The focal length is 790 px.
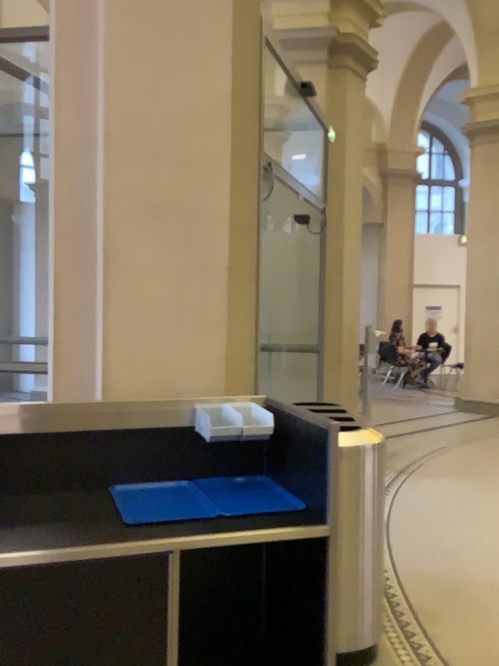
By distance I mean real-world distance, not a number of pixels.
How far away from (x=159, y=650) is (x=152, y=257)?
4.93ft

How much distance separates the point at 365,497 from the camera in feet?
11.0

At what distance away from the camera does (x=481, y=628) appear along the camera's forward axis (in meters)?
3.80

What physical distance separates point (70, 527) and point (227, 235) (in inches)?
56.6

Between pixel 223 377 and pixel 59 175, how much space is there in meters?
1.12

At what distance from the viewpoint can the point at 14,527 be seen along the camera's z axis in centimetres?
272

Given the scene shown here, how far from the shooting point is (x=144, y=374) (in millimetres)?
3272

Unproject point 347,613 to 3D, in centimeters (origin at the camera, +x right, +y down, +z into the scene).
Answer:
(42, 120, 339)

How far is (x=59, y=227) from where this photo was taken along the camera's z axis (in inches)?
134

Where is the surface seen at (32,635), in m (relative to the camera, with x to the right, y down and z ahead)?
(-0.64, 0.90, 2.38)

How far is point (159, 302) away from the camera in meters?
3.26

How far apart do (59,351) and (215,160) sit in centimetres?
106

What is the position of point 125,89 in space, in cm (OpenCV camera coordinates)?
(-50, -98, 321)

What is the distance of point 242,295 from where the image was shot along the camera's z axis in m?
3.61

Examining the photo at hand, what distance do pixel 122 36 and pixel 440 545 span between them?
3.53 meters

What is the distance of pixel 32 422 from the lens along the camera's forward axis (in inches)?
119

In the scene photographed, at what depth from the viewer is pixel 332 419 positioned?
361 cm
